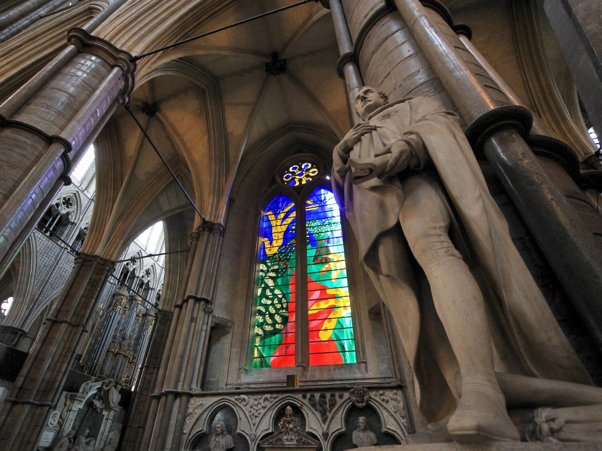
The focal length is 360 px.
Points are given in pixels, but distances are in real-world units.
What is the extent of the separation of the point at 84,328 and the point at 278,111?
7012 millimetres

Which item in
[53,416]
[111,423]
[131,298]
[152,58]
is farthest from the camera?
[131,298]

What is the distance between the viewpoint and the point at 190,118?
9359 millimetres

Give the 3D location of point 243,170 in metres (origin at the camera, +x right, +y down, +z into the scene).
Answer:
(-1.50, -1.45, 9.42)

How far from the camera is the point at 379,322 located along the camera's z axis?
21.5 feet

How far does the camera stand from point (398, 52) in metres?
2.57

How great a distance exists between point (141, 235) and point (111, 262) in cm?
894

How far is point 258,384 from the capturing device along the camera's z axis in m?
6.35

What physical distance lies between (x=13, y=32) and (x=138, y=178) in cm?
429

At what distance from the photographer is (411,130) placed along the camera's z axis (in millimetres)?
1404

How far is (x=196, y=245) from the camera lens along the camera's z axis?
780 centimetres

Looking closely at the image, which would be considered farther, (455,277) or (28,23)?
(28,23)

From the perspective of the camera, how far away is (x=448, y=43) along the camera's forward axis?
7.00 feet

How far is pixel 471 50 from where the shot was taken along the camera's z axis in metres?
2.85

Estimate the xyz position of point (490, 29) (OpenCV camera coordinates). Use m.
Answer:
(3.97, -4.11, 7.49)

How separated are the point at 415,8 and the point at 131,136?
9291 mm

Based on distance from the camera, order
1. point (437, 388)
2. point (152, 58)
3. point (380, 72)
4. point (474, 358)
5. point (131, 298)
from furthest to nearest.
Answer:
point (131, 298) → point (152, 58) → point (380, 72) → point (437, 388) → point (474, 358)

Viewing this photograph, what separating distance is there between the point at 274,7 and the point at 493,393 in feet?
29.3

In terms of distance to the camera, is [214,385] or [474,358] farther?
[214,385]

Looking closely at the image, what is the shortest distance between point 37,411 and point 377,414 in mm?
6272

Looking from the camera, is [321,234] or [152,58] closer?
[152,58]

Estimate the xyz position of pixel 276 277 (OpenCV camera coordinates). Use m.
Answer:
(-0.56, 1.17, 8.01)

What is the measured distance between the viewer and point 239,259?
835cm
